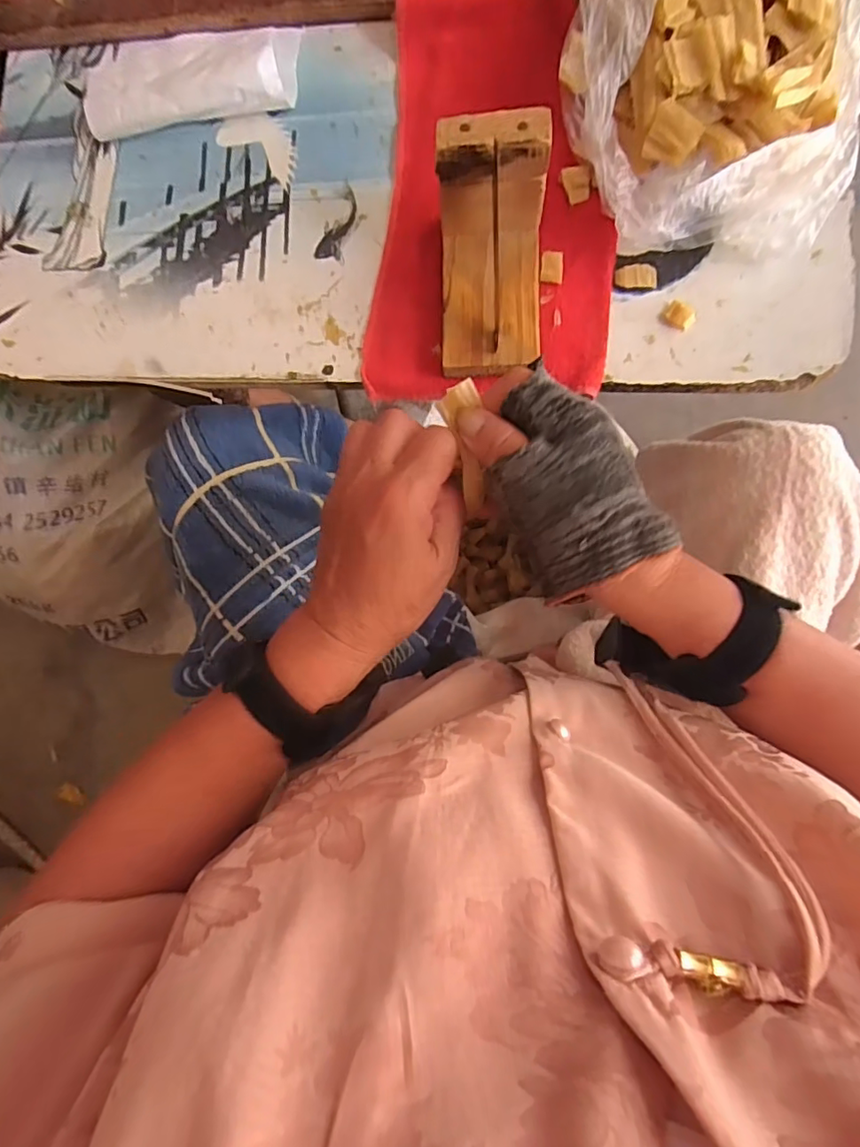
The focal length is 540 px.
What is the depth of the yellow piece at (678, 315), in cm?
34.3
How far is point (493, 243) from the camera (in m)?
0.278
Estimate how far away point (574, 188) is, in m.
0.348
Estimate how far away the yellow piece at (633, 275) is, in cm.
34.8
